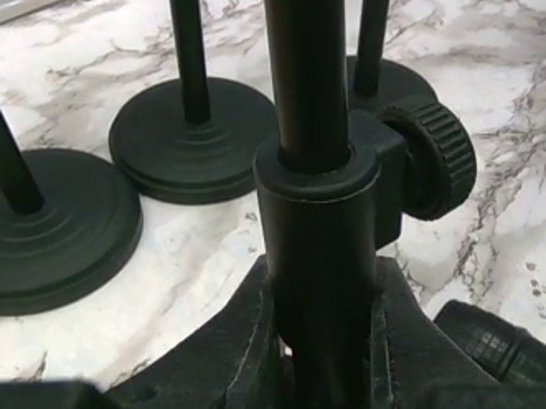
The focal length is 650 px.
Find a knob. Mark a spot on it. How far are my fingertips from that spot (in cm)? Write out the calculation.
Where the fingertips would meet: pixel (332, 273), depth ~ 14.9 cm
Knob: pixel (442, 159), depth ~ 10.6 cm
Forward = object depth - fingertip depth = 10.6 - 14.9 = -4.3 cm
Right of the fingertips ~ 2.0 cm
Down from the fingertips ~ -2.4 cm
Distance = sqrt(forward**2 + right**2 + down**2) = sqrt((-4.3)**2 + 2.0**2 + (-2.4)**2) = 5.3 cm
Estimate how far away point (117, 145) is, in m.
0.40
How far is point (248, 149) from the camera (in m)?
0.40
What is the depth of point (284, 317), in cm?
10.9
